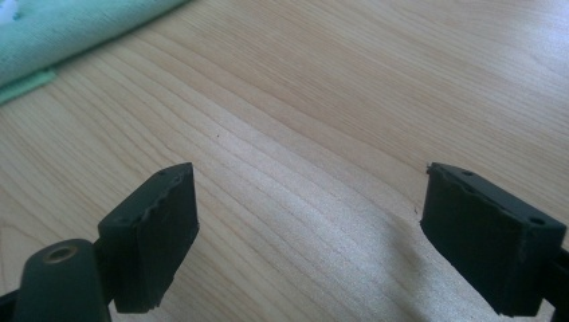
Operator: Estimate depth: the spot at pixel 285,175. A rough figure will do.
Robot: Maybe 13 cm.
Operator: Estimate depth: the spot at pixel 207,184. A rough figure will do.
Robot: Maybe 13 cm.
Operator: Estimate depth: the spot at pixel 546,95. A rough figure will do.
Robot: Maybe 14 cm.
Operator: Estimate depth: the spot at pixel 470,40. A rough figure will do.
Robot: Maybe 16 cm.
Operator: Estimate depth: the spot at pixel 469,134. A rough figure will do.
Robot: Maybe 14 cm.
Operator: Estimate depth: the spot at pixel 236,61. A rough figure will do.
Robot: Maybe 17 cm.
